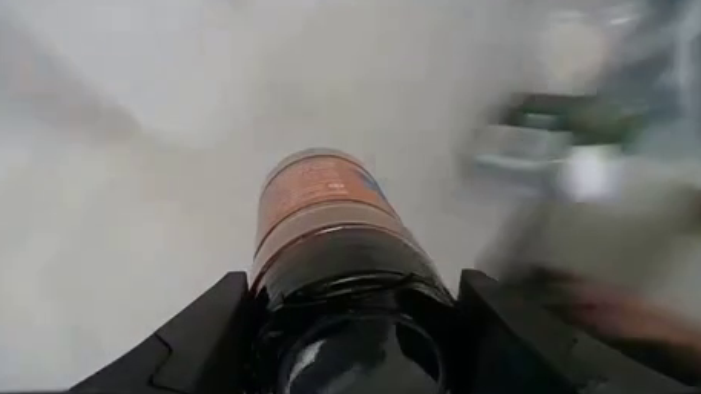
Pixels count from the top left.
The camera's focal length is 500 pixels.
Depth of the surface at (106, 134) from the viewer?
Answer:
I'd say 27.7 centimeters.
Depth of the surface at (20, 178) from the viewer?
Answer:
I'd say 25.4 centimeters.
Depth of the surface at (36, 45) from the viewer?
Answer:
I'd say 24.7 centimeters.
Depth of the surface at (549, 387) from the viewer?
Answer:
I'd say 6.5 centimeters.
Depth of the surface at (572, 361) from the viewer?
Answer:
I'd say 6.9 centimeters.
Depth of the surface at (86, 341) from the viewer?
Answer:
I'd say 29.3 centimeters.
